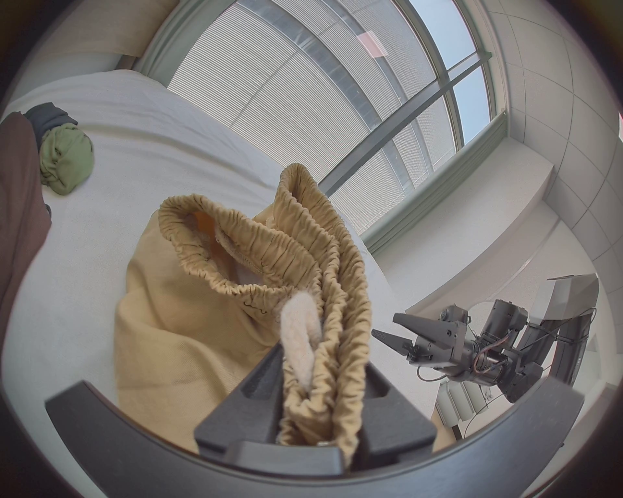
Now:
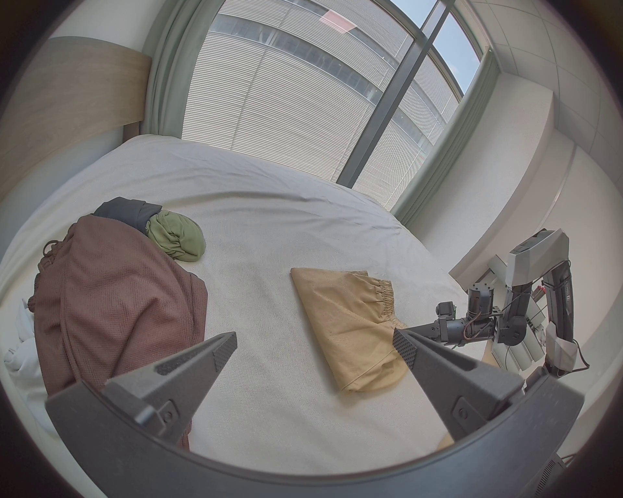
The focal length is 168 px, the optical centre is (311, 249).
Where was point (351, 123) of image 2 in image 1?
[344, 137]
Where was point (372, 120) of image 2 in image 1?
[367, 142]
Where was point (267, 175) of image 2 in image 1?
[231, 150]
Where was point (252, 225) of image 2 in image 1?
[165, 180]
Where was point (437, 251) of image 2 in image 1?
[394, 291]
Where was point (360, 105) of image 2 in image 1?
[360, 123]
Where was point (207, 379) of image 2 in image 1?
on the gripper
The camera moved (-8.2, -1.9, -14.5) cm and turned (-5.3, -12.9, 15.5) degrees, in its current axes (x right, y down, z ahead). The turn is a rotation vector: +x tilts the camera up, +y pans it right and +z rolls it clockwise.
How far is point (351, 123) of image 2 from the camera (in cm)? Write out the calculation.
Match in image 1: (344, 137)
Lens distortion: too large to triangulate
Depth by eye ≈ 115.9 cm
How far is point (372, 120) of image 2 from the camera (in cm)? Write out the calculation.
Match in image 1: (367, 142)
Lens distortion: too large to triangulate
Depth by eye ≈ 115.5 cm
